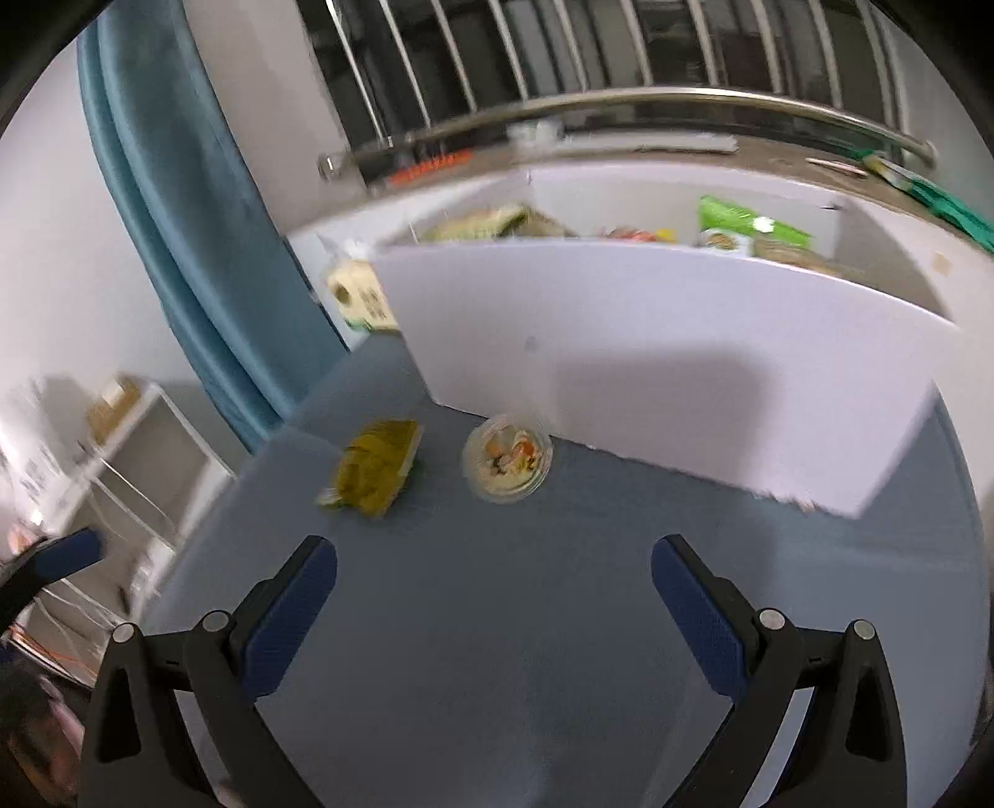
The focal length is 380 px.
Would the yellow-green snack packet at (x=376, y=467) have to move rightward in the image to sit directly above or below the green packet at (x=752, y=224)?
yes
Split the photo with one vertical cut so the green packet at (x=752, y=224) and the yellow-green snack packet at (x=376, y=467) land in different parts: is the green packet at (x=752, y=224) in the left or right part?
right
